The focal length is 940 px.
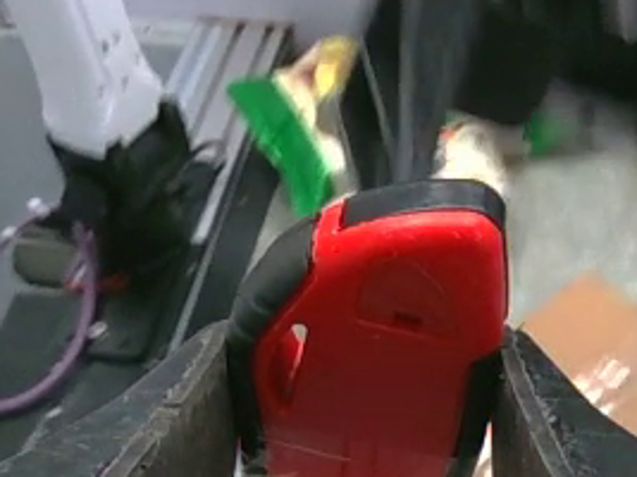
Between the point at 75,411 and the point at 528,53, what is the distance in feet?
1.590

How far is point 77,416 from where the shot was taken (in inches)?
25.66

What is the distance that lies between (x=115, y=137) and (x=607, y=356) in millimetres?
332

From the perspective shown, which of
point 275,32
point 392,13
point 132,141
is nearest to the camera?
point 392,13

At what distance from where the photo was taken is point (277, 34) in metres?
0.916

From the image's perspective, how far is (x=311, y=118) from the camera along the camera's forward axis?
2.288 ft

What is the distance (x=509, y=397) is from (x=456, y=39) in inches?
4.92

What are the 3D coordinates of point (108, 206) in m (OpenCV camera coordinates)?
(-0.140, -0.022, 0.646)

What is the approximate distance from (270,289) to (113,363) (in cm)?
57.1

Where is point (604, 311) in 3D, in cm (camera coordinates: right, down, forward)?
(17.2, 4.4, 55.3)

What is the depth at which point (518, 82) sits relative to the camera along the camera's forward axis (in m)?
0.266

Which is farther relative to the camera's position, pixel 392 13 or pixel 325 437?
pixel 392 13

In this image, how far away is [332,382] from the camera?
0.133 metres

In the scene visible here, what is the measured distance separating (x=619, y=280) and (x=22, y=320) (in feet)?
1.449

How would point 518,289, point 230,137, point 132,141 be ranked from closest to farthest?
point 132,141, point 518,289, point 230,137

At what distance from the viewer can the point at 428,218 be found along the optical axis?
120mm

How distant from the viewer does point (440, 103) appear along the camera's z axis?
0.227 metres

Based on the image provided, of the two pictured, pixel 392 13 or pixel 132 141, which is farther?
pixel 132 141

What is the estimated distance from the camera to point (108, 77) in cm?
58.3

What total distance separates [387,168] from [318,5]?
67.8 centimetres

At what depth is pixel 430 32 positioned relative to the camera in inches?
8.82

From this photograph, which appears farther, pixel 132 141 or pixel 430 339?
pixel 132 141

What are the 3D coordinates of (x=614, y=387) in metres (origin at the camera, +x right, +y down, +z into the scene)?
(0.167, 0.084, 0.517)
